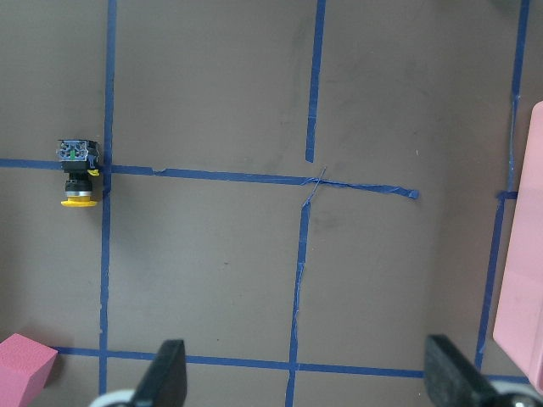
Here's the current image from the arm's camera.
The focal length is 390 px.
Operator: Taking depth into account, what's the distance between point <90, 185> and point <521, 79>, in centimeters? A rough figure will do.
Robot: 52 cm
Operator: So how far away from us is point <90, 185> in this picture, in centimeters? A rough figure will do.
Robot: 46 cm
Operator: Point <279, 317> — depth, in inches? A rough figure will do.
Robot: 19 in
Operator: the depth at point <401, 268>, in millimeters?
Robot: 484 mm
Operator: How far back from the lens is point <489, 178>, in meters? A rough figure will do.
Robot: 0.47 m
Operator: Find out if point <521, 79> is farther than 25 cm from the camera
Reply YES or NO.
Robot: YES
